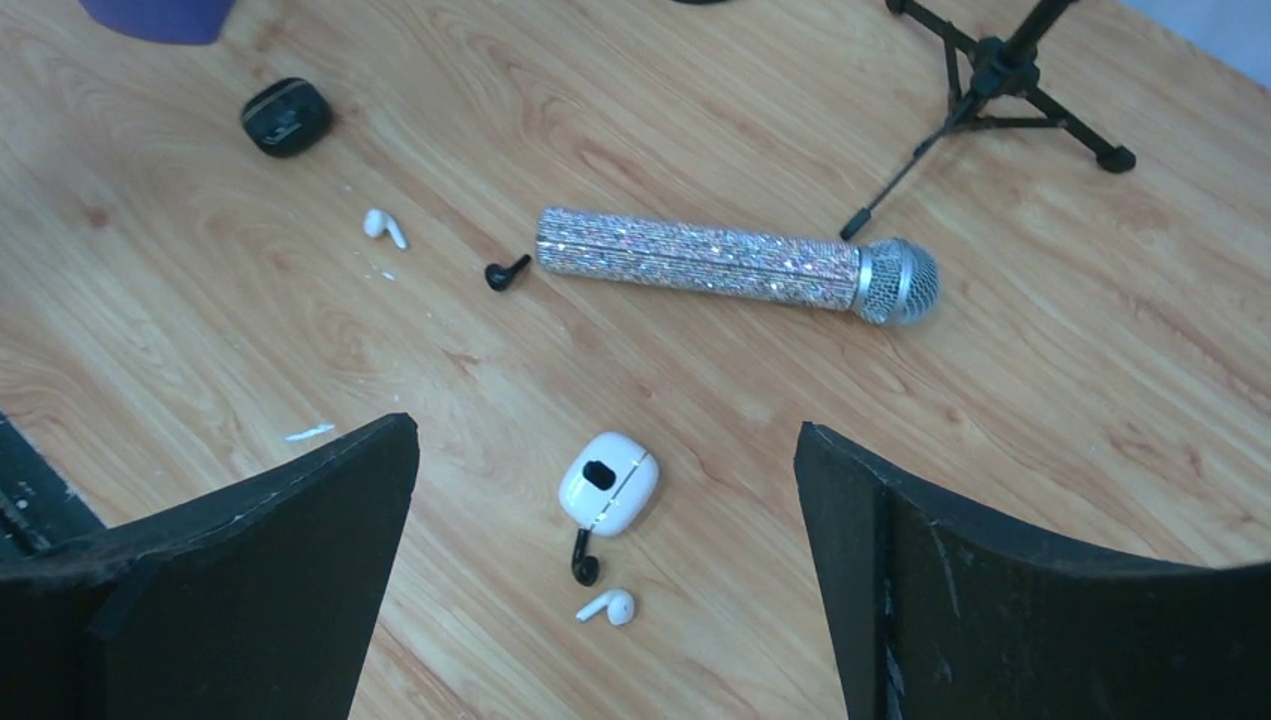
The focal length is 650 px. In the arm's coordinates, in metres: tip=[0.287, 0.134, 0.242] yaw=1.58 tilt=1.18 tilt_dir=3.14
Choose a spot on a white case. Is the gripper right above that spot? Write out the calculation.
White case: pixel (607, 483)
Spot straight below the gripper: (611, 504)
Error right in the image ≈ -0.002 m
Error up in the image ≈ 0.011 m
Image right, in the arm's axes = (cos(yaw), sin(yaw)) = (cos(1.58), sin(1.58)) = (-0.009, 1.000)
Image up, in the arm's axes = (-sin(yaw), cos(yaw)) = (-1.000, -0.009)
Move = error right × image right + error up × image up = -0.002 × (-0.009, 1.000) + 0.011 × (-1.000, -0.009) = (-0.011, -0.002) m
Goal = tip + move = (0.287, 0.134) + (-0.011, -0.002) = (0.276, 0.132) m
Length of the move = √((-0.011)² + (-0.002)²) = 0.011 m
Lined up (within 0.02 m)? 0.011 < 0.02, so yes
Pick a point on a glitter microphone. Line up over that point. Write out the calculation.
Glitter microphone: pixel (705, 258)
Spot straight below the gripper: (611, 504)
Error right in the image ≈ 0.052 m
Error up in the image ≈ 0.135 m
Image right, in the arm's axes = (cos(yaw), sin(yaw)) = (cos(1.58), sin(1.58)) = (-0.009, 1.000)
Image up, in the arm's axes = (-sin(yaw), cos(yaw)) = (-1.000, -0.009)
Move = error right × image right + error up × image up = 0.052 × (-0.009, 1.000) + 0.135 × (-1.000, -0.009) = (-0.135, 0.051) m
Goal = tip + move = (0.287, 0.134) + (-0.135, 0.051) = (0.152, 0.185) m
Length of the move = √((-0.135)² + 0.051²) = 0.144 m
Lined up already (within 0.02 m)? 0.144 ≥ 0.02, so no
